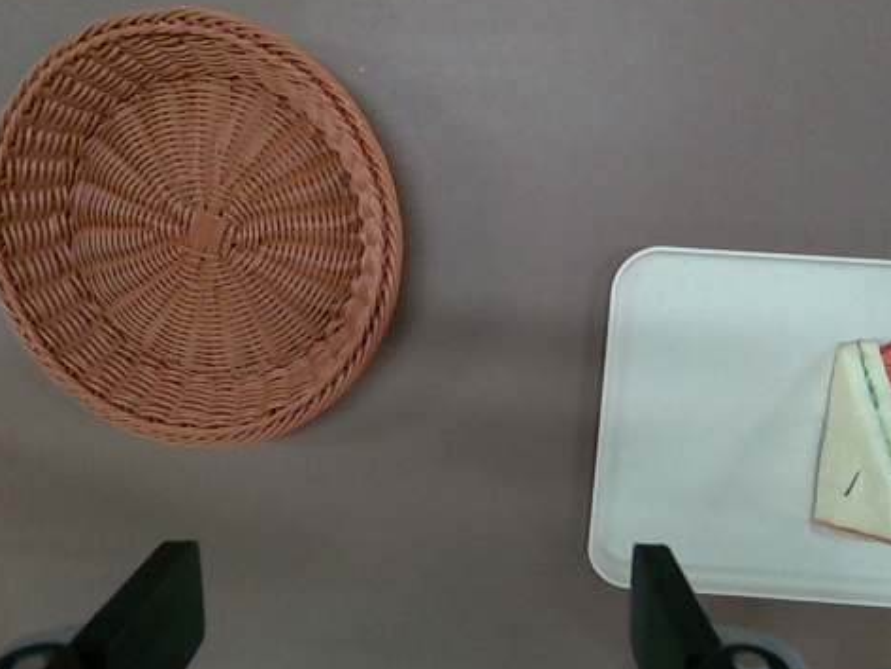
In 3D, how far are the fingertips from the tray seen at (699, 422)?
16.5 inches
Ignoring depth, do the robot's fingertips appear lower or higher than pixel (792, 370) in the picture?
lower
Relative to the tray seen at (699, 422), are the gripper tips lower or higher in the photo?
lower
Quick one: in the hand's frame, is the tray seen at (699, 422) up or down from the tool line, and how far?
3.5 inches down
